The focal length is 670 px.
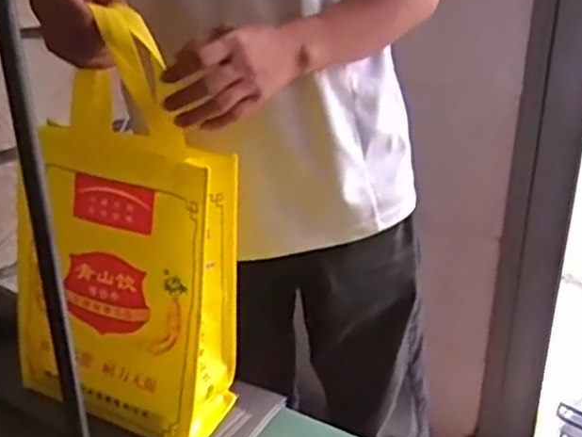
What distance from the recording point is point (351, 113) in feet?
2.993

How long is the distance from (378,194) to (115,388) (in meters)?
0.434

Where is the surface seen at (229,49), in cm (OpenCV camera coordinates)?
(-6.5, -17.8, 71.0)

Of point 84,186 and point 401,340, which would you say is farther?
point 401,340

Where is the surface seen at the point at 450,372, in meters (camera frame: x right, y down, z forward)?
(0.389, 0.375, 1.643)

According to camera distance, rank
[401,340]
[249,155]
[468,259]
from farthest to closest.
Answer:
[468,259]
[401,340]
[249,155]

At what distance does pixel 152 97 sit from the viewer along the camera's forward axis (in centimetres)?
74.3

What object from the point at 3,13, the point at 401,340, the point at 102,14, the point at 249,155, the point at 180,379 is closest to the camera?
the point at 3,13

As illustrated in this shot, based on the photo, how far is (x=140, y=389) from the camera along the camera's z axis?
794 millimetres

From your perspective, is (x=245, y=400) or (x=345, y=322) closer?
(x=245, y=400)

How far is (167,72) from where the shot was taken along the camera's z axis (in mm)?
722

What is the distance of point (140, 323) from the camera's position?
791mm

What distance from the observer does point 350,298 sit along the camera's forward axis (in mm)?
1016

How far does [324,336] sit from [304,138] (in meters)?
0.363

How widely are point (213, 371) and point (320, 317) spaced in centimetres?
26.9

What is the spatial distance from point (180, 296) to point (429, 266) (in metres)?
0.884

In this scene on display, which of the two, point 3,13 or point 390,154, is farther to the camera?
point 390,154

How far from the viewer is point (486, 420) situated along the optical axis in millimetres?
1569

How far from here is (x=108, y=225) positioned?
792 millimetres

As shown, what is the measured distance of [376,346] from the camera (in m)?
1.065

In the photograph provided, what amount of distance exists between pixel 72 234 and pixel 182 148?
18.0cm

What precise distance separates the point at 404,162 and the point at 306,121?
200 millimetres

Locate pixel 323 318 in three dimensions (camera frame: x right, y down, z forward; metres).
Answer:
(0.051, 0.158, 1.058)
